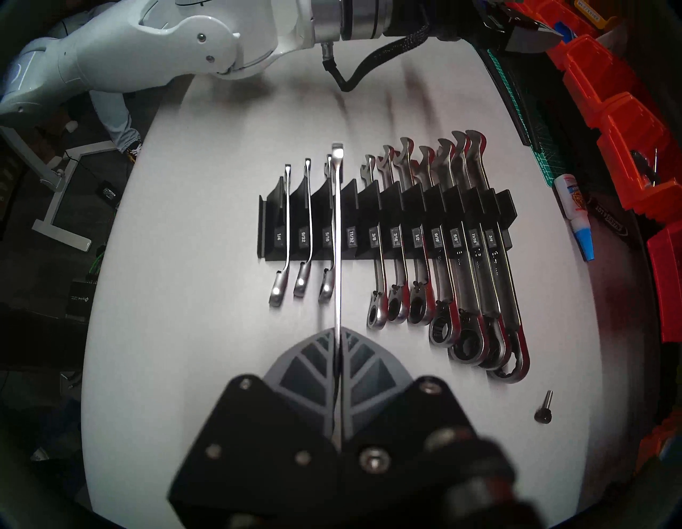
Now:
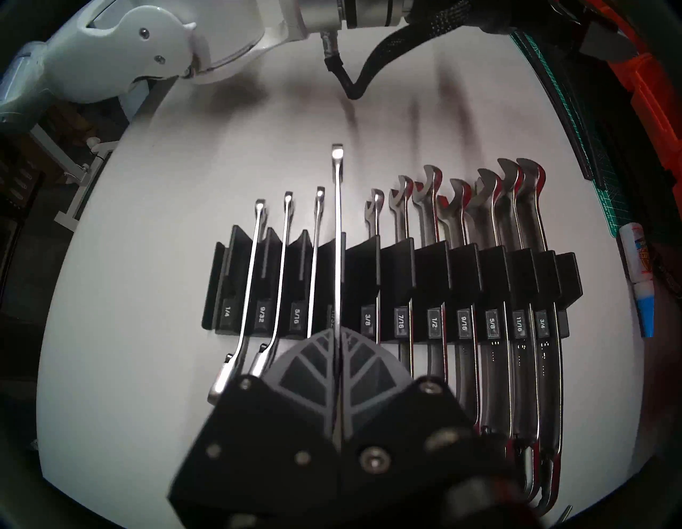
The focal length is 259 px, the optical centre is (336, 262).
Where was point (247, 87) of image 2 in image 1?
[257, 83]
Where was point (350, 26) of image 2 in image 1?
[344, 38]
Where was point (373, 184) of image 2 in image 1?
[365, 152]
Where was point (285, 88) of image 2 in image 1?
[289, 84]
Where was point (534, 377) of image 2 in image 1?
[490, 274]
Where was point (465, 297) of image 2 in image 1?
[435, 220]
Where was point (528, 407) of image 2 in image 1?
[489, 295]
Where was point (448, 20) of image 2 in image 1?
[416, 39]
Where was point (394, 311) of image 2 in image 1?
[390, 231]
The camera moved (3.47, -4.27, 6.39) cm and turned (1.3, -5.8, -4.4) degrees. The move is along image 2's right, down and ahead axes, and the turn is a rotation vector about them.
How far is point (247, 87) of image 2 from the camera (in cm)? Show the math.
In image 1: (257, 83)
Lens distortion: too large to triangulate
Depth by eye ≈ 21.7 cm
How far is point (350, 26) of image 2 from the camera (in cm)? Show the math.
In image 1: (344, 38)
Lens distortion: too large to triangulate
Depth by eye ≈ 13.8 cm
